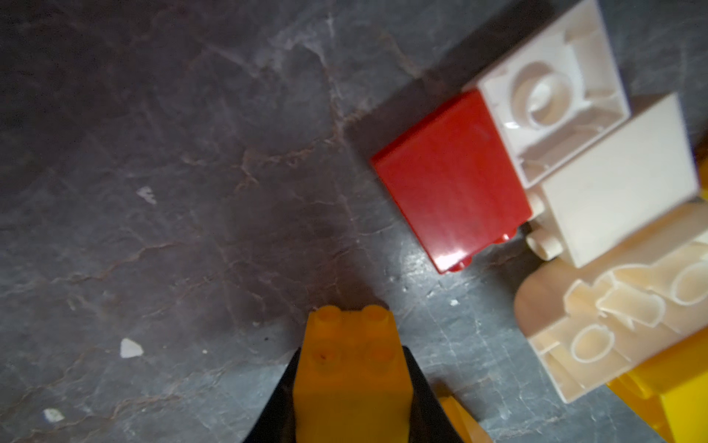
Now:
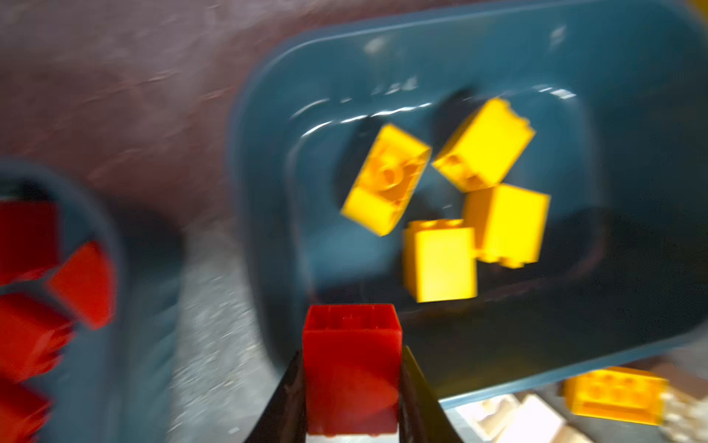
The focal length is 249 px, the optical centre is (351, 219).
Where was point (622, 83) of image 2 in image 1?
out of view
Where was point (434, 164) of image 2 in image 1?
out of view
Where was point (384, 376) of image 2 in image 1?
moved
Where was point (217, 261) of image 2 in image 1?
out of view
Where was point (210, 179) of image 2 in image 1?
out of view
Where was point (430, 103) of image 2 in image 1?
out of view
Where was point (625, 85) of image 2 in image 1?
out of view
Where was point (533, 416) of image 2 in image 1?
[644, 154]
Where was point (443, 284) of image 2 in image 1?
out of view
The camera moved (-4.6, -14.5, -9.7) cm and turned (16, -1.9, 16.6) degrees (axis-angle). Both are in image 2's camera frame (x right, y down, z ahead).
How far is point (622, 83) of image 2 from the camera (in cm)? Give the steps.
Match in image 1: out of view, so can't triangulate
Estimated depth ≈ 15.3 cm
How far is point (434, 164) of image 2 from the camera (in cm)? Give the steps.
Match in image 1: out of view, so can't triangulate
Estimated depth ≈ 17.1 cm
